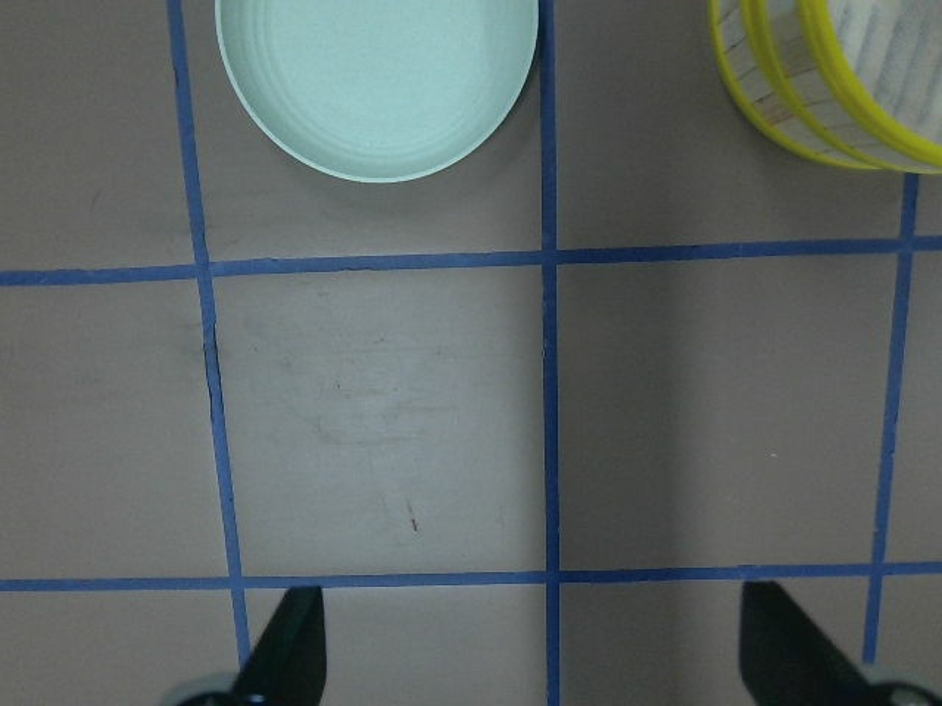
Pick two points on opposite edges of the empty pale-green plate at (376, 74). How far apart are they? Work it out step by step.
True size: about 17.9 cm
Edge pixels: (236, 91), (520, 91)
Apparent size = 520 - 236 = 284 px
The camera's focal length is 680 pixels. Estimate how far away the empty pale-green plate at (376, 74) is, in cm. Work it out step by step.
Depth = focal length * true size / apparent size = 680 * 17.9 / 284 = 42.9 cm
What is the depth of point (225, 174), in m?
0.462
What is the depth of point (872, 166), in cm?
43.3
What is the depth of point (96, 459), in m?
0.505
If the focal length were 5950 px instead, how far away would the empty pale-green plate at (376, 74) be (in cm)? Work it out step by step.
Depth = focal length * true size / apparent size = 5950 * 17.9 / 284 = 375.0 cm
